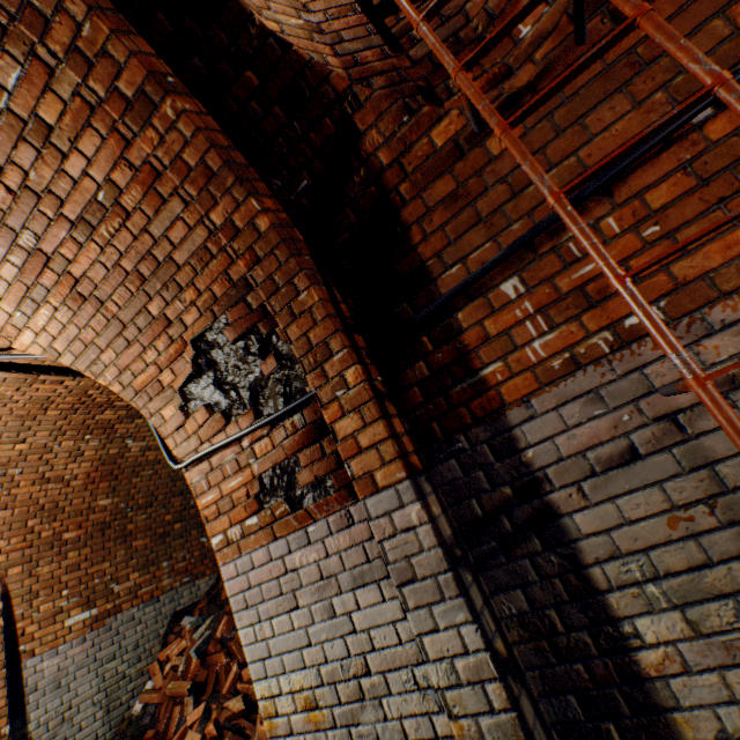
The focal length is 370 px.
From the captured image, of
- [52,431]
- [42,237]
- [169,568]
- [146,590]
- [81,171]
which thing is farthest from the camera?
[169,568]

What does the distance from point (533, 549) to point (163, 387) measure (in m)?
2.37

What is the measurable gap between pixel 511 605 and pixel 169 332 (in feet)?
7.77

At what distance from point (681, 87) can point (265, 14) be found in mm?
1710

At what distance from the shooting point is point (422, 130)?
64.2 inches

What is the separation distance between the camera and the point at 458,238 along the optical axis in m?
1.65

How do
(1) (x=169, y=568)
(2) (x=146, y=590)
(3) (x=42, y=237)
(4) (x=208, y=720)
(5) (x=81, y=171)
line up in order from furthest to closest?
(1) (x=169, y=568), (2) (x=146, y=590), (4) (x=208, y=720), (3) (x=42, y=237), (5) (x=81, y=171)

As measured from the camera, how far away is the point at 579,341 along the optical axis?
1.43 meters

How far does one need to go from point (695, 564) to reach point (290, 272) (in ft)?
6.25

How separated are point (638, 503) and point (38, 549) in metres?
6.82

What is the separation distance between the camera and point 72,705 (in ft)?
15.3

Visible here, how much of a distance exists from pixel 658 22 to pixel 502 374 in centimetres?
113

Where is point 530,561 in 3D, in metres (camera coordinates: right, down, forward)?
(0.63, 0.76, 1.47)

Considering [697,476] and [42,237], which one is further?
[42,237]

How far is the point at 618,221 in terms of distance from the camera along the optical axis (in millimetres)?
1385

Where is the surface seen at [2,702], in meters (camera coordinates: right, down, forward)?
(-4.10, 3.71, 4.13)

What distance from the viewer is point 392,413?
1693mm

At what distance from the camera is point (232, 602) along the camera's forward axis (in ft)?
7.39

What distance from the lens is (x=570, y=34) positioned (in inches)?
54.8

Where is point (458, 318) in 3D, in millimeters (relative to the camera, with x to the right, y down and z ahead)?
(397, -231, 1660)

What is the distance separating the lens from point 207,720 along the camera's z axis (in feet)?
13.0

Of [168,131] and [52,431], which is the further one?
[52,431]

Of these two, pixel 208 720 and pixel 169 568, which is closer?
pixel 208 720
